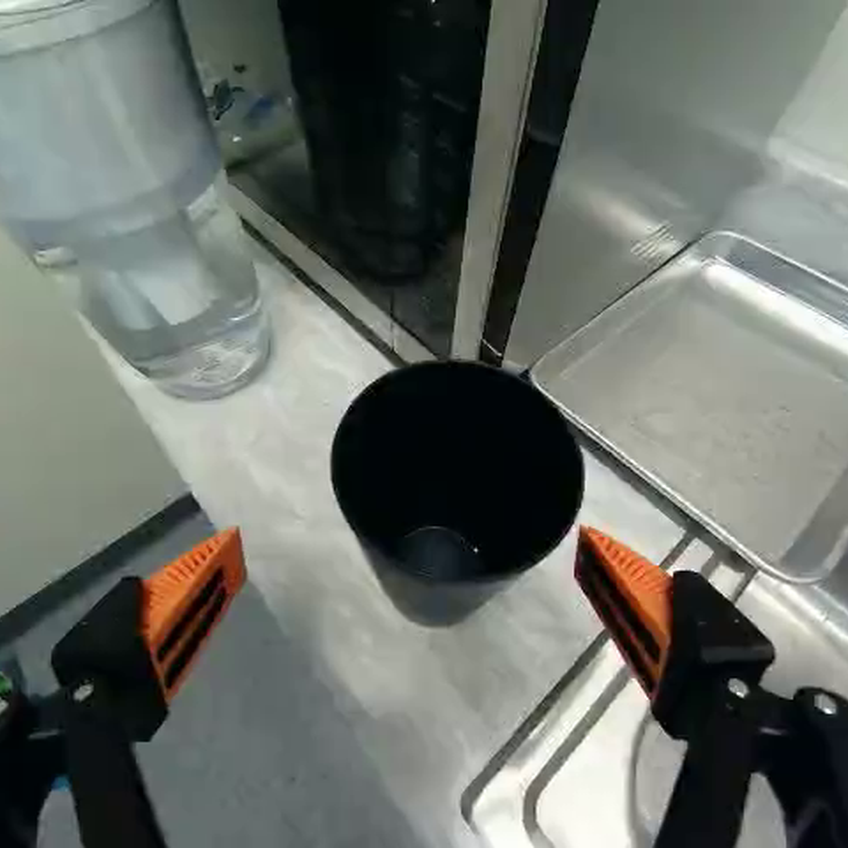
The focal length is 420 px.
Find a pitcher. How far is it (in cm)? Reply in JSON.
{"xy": [64, 133], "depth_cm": 17.6}
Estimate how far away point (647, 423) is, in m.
0.347
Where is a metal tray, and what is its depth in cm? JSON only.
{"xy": [726, 398], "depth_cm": 35.9}
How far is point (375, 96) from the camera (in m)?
0.202
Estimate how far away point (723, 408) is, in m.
0.353
